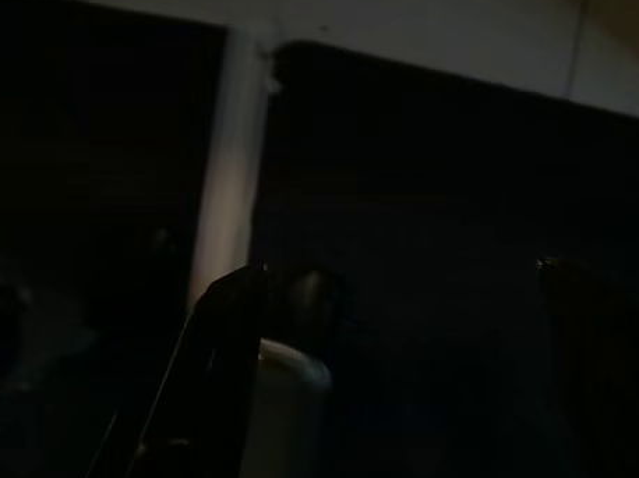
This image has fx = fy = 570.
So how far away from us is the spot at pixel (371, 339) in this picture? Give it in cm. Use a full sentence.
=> The spot at pixel (371, 339) has a depth from the camera of 64.3 cm.
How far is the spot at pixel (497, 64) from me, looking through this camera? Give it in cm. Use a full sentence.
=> The depth of the spot at pixel (497, 64) is 63.9 cm.
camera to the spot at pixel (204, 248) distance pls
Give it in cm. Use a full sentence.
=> Seen from the camera, the spot at pixel (204, 248) lies at a depth of 64.8 cm.
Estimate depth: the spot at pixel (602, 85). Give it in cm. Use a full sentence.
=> From the viewpoint of this photo, the spot at pixel (602, 85) is 64.0 cm away.
